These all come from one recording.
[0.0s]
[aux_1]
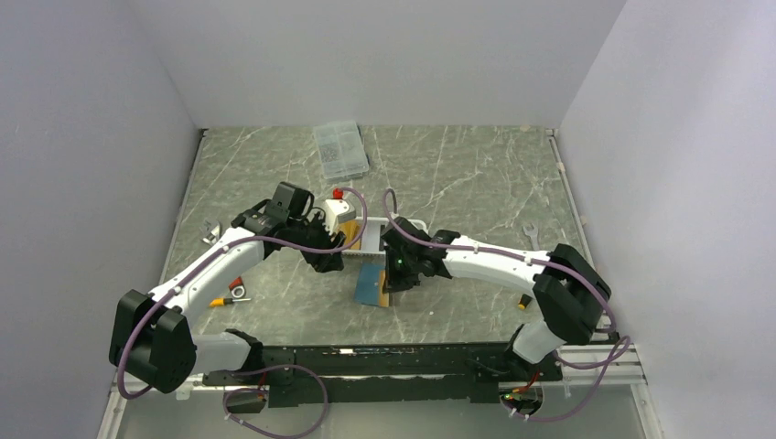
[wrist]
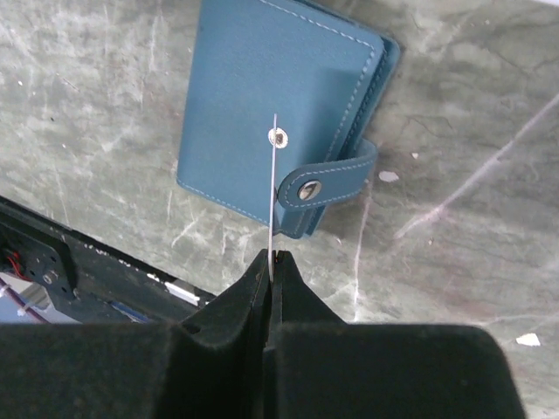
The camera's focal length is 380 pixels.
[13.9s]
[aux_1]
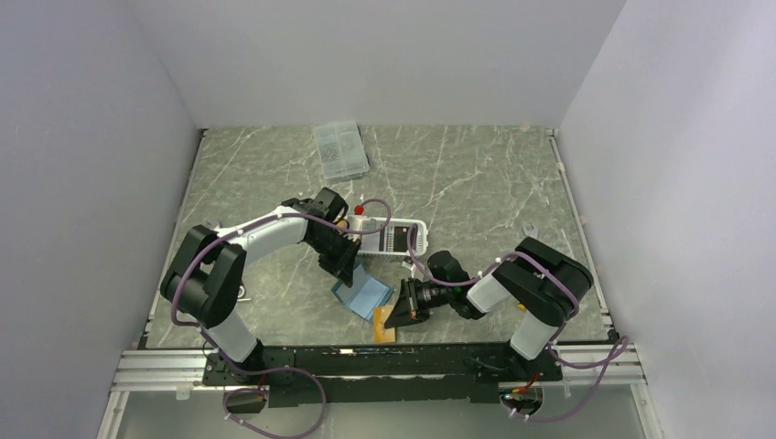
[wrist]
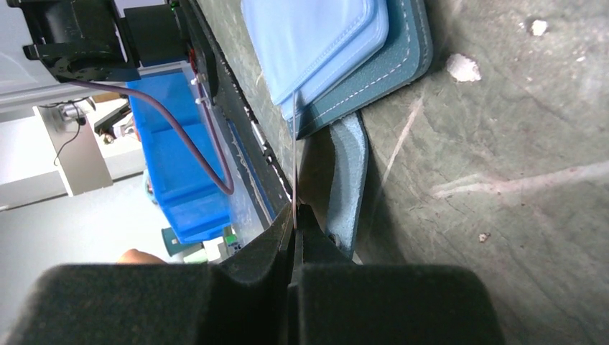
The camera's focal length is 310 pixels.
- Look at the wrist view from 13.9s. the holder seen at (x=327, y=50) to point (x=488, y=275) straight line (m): 0.072
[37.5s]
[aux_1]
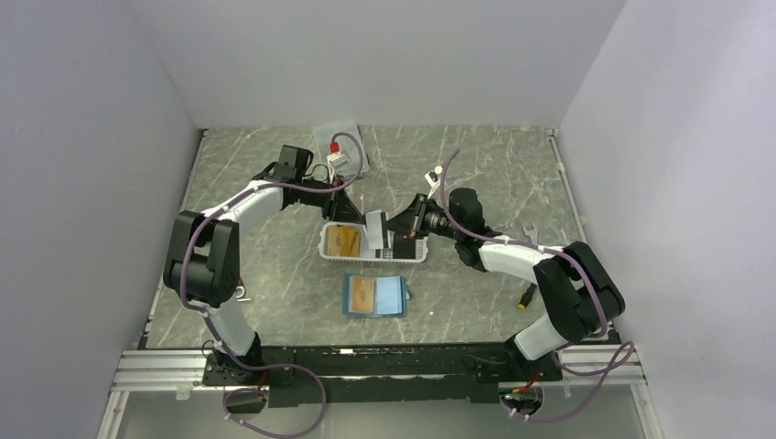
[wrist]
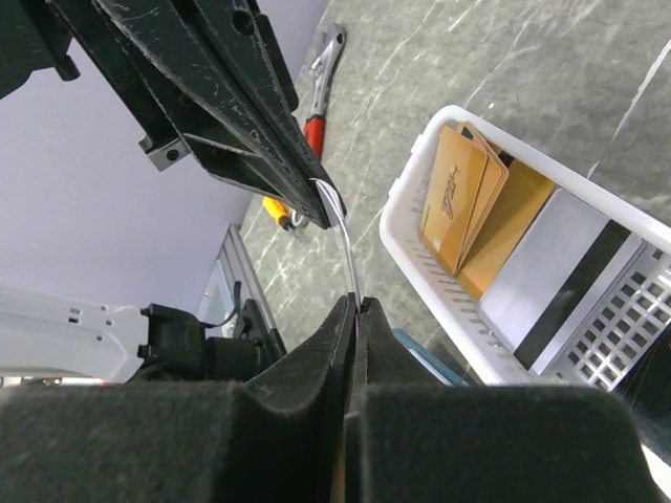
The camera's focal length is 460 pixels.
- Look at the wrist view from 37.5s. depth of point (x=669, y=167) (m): 0.204
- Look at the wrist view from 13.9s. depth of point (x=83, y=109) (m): 0.859
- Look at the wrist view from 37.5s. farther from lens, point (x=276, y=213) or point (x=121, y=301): point (x=121, y=301)
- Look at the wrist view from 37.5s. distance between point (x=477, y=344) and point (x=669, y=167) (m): 0.128
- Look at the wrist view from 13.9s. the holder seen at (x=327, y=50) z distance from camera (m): 0.090
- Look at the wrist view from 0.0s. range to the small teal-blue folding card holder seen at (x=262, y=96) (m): 0.155
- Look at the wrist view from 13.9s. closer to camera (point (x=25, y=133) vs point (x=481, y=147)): point (x=481, y=147)
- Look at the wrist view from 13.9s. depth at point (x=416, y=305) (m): 0.030
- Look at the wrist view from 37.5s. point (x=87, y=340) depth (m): 0.438
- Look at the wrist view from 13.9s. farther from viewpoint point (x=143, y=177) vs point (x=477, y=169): point (x=143, y=177)
